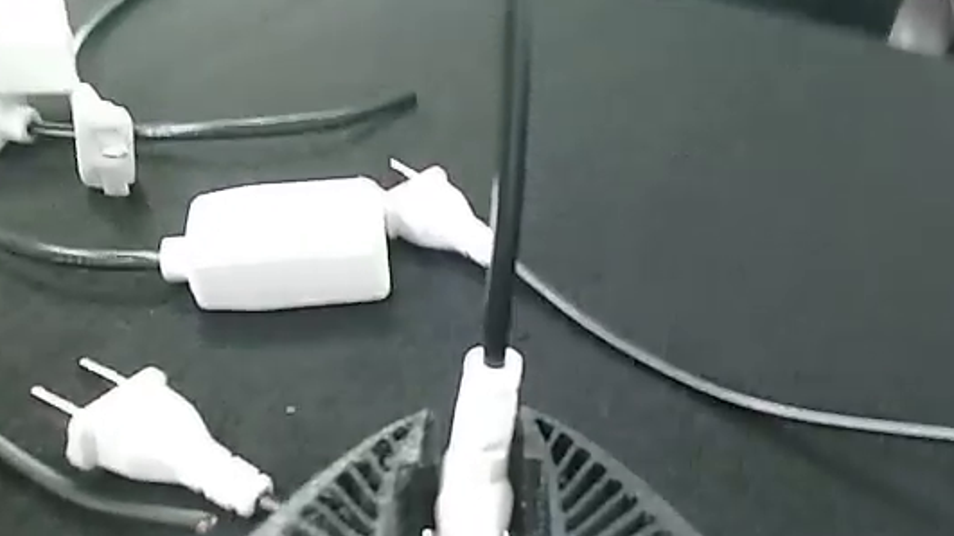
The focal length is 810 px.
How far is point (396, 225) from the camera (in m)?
0.213
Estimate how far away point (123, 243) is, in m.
0.212
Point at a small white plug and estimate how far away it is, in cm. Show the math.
Location: (142, 432)
Edge pixels: (144, 481), (171, 388)
Size in the image = √((171 - 144)² + (481 - 388)²) = 97 px
True size ≈ 2.0 cm
Distance = focal length × true size / size in the image = 810 × 2.0 / 97 = 16.7 cm
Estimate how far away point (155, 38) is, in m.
0.282
